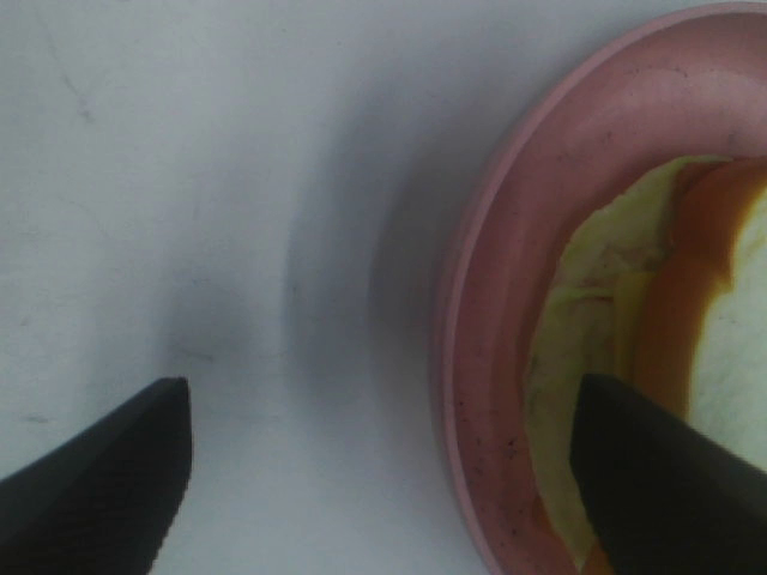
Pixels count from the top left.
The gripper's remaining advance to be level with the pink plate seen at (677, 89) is 0.09 m.
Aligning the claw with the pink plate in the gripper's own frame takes 0.09 m right and 0.06 m up.
